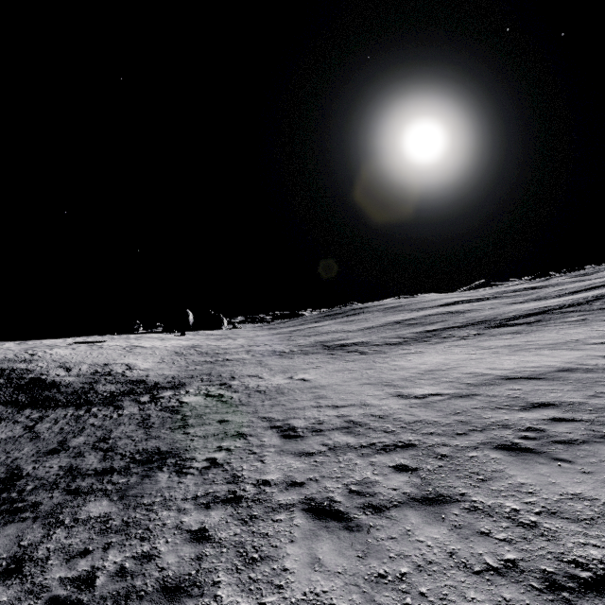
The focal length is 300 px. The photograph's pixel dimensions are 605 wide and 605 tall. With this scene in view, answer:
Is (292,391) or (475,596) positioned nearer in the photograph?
(475,596)

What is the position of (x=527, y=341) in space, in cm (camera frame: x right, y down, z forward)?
(1268, 221, 1708)

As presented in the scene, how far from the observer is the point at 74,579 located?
502 cm

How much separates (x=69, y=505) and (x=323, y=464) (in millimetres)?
6723

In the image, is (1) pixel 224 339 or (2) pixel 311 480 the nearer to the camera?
(2) pixel 311 480

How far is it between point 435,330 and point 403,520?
2662cm

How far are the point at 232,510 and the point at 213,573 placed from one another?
1505mm

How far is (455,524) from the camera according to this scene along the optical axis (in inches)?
178

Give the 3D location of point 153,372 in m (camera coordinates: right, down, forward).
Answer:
(-13.86, 6.56, 28.16)

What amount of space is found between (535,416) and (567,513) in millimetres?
3864

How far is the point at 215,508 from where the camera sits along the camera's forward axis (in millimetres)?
6250

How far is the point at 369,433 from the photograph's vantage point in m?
8.43

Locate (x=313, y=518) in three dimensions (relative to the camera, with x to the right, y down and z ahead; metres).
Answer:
(0.19, 3.77, 5.29)

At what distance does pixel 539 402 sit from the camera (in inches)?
330

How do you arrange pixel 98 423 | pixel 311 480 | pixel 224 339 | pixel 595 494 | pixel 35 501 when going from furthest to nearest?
pixel 224 339, pixel 98 423, pixel 35 501, pixel 311 480, pixel 595 494

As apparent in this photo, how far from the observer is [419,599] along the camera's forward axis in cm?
348

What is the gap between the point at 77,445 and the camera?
12.9m

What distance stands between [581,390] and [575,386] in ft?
1.68

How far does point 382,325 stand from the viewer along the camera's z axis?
4066cm

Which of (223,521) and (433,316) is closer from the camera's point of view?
(223,521)

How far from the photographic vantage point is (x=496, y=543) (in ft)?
13.3

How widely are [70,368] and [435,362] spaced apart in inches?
1375

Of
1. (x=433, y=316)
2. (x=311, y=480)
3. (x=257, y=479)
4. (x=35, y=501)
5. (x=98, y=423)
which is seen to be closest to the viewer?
(x=311, y=480)
